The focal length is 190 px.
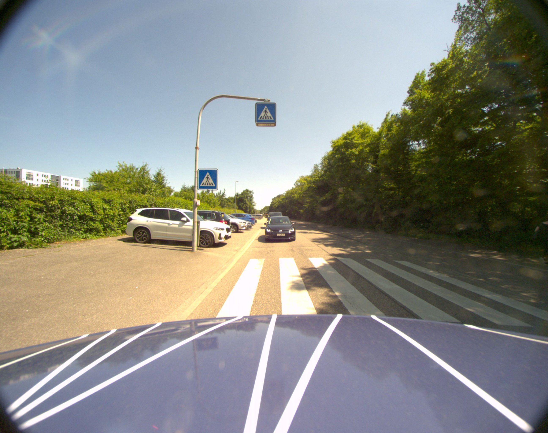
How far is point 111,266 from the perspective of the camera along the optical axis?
5.53m

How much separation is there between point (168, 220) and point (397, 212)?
17.7 metres

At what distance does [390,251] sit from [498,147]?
5.94 m

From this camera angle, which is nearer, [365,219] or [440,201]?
[440,201]

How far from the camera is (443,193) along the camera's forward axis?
10.7 m

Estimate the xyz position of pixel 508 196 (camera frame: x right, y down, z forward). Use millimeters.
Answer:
(12086, -1157, 9941)

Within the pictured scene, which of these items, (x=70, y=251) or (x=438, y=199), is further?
(x=438, y=199)

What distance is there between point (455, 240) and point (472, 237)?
86cm

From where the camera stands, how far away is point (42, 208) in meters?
6.96

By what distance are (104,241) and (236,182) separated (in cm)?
3341

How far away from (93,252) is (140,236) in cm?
177

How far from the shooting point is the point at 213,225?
368 inches

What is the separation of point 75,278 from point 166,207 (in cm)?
1078

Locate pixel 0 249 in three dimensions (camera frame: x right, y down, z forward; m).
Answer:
(-8.18, 0.91, 5.74)

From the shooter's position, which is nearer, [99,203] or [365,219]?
[99,203]

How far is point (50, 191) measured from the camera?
7206mm

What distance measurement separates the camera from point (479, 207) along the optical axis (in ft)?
33.3

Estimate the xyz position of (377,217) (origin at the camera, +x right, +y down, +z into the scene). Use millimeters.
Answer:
(11129, -85, 20906)

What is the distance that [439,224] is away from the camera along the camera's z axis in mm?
13161

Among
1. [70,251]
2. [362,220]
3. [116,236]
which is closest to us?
[70,251]

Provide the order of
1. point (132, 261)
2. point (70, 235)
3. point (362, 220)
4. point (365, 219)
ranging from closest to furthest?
point (132, 261) → point (70, 235) → point (365, 219) → point (362, 220)

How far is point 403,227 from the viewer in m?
15.6

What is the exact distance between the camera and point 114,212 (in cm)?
973
